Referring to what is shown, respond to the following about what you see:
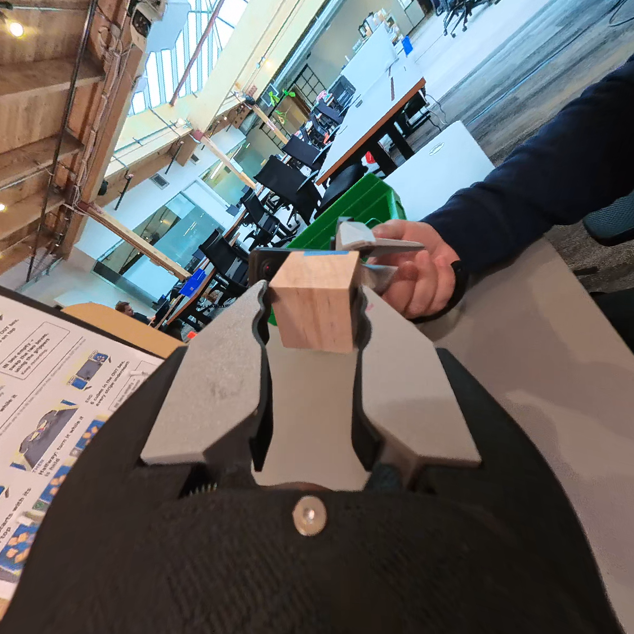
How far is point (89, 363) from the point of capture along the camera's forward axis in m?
0.420

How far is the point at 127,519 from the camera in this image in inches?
2.06

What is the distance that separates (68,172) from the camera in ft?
15.850

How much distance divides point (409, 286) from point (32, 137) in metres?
5.901

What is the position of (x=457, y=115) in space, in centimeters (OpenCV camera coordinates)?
(133.7, -192.2, 274.2)

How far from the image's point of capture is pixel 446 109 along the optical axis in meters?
3.047

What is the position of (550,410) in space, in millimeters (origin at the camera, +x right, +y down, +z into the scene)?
(166, 65, 208)

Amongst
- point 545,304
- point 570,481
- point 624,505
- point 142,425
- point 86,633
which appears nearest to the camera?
point 86,633

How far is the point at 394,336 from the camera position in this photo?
0.097 metres

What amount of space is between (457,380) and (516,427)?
1.7 centimetres

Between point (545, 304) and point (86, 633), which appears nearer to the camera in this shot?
point (86, 633)

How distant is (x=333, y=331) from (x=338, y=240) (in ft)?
0.322

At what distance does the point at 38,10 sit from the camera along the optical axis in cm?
266.7

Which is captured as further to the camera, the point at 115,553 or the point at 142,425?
the point at 142,425

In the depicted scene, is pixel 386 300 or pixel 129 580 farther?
pixel 386 300

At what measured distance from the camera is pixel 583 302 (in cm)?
23.5

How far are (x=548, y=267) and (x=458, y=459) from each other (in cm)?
29.5

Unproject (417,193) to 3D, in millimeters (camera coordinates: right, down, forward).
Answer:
(202, -250, 581)

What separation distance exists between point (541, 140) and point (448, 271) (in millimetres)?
175

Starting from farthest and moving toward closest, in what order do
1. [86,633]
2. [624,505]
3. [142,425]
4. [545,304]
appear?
[545,304]
[624,505]
[142,425]
[86,633]

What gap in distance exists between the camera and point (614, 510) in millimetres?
161

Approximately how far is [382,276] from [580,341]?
156 mm

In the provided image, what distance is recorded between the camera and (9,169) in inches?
143.08
